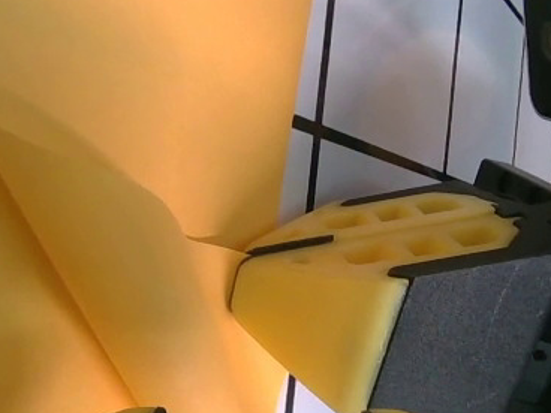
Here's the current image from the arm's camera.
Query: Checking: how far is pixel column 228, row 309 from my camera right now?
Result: 14.0 centimeters
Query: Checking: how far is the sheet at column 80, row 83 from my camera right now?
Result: 10.7 centimeters
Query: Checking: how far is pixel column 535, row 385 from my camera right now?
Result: 13.5 centimeters
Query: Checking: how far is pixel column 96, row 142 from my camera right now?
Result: 11.1 centimeters
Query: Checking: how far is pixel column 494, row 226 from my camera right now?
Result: 13.5 centimeters
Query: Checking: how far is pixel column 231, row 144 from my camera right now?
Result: 14.2 centimeters
